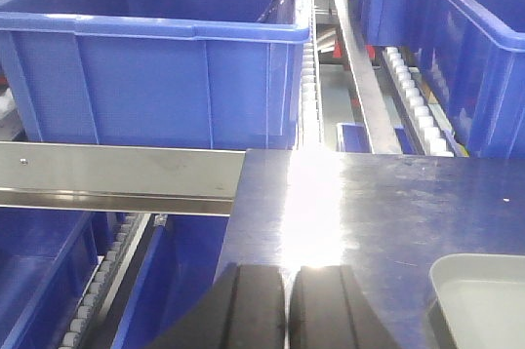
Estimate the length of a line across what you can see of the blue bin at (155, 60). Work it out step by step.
Physical size ~ 32.0 cm
Edges: (1, 60), (301, 60)
Size in the image = 301 - 1 = 300 px
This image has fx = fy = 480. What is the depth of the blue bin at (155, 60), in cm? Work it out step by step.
Distance = focal length * physical size / size in the image = 480 * 32.0 / 300 = 51.2 cm
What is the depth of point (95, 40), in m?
0.50
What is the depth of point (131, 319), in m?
0.82
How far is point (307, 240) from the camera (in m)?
0.39
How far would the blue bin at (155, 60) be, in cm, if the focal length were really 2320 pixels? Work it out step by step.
Distance = focal length * physical size / size in the image = 2320 * 32.0 / 300 = 247.5 cm
